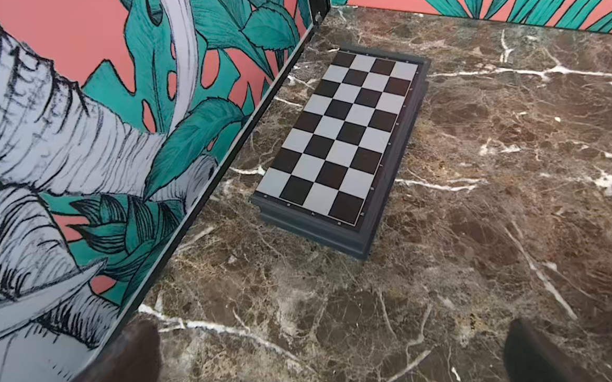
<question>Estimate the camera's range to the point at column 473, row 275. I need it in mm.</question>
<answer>325mm.</answer>
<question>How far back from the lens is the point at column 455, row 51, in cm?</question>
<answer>47.3cm.</answer>
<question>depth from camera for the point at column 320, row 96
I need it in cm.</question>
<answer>42.3cm.</answer>
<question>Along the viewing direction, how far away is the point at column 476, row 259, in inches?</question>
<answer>13.0in.</answer>
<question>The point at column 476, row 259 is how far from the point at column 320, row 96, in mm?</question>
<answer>238mm.</answer>
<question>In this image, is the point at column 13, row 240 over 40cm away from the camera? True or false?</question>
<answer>False.</answer>
